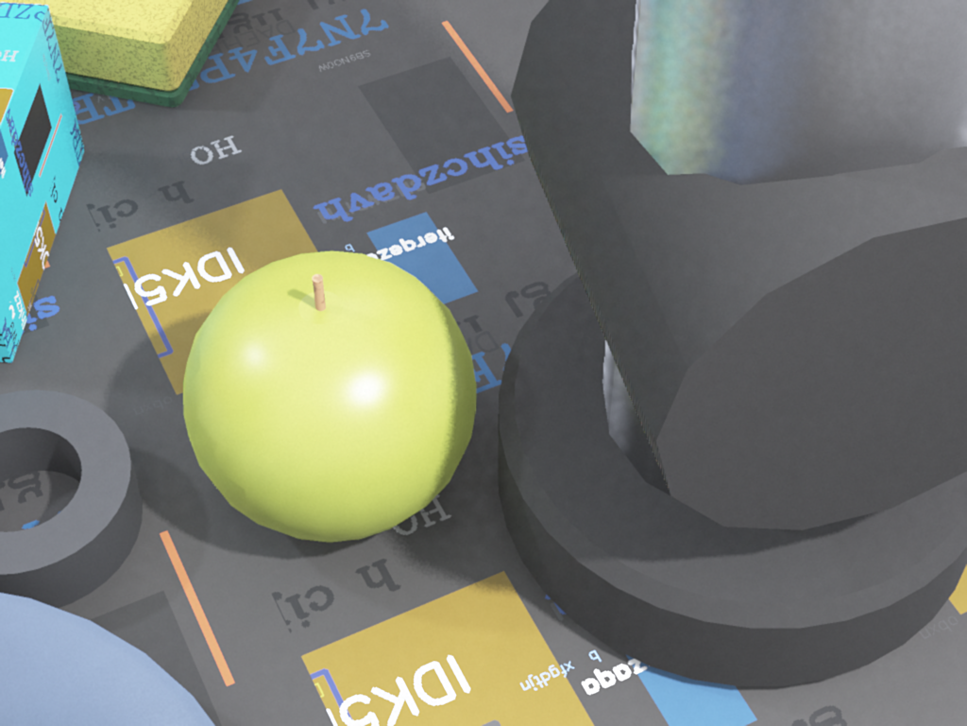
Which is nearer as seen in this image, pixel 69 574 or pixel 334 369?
pixel 334 369

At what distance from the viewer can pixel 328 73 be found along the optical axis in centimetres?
54.9

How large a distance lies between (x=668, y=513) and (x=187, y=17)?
0.774ft

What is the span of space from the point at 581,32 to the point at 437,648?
6.05 inches

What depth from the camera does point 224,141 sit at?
20.84 inches

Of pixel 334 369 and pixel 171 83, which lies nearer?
pixel 334 369

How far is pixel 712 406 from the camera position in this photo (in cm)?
32.5

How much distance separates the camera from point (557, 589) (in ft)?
1.357

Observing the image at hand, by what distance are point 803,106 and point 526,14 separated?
28.2cm

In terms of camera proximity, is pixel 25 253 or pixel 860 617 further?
pixel 25 253

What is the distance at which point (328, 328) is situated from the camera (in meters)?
0.393

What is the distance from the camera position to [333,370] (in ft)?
1.276

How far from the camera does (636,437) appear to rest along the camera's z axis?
0.399m

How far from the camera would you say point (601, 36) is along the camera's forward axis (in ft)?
1.168

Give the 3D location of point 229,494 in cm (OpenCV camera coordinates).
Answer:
(-6.1, 3.2, 40.8)

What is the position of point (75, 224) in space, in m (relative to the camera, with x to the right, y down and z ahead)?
(-0.122, -0.041, 0.507)

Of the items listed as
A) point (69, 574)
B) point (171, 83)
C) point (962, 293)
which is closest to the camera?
point (962, 293)

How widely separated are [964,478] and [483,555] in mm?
120

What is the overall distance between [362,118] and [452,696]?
0.672 ft

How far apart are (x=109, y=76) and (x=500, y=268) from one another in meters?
0.143

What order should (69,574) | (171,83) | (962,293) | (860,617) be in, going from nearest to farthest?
(962,293), (860,617), (69,574), (171,83)

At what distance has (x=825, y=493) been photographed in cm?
36.2

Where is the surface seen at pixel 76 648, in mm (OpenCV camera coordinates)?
(-94, 66, 393)
